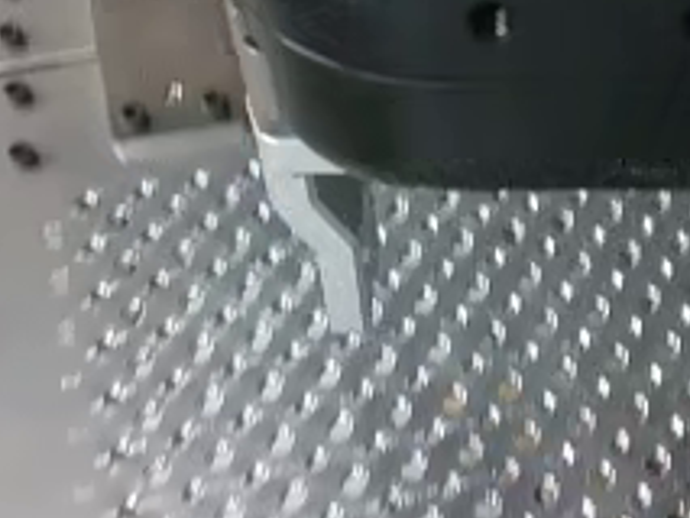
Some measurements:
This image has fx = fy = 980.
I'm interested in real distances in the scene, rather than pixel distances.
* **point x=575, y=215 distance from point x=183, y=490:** 0.172m
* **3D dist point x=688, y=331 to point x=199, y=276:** 0.178m
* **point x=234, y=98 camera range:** 0.395m
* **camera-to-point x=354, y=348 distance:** 0.347m
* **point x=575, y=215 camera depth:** 0.369m
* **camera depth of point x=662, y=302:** 0.349m
